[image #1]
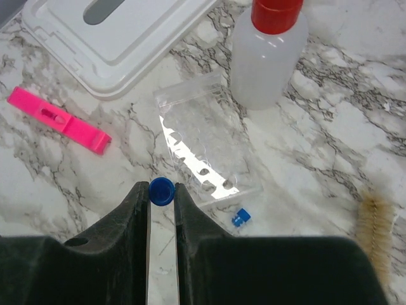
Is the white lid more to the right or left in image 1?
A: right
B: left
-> B
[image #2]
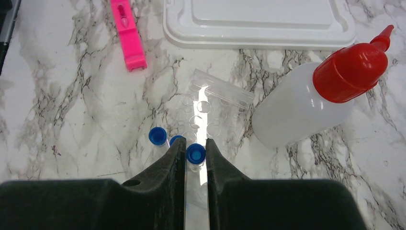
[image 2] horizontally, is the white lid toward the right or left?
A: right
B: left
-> A
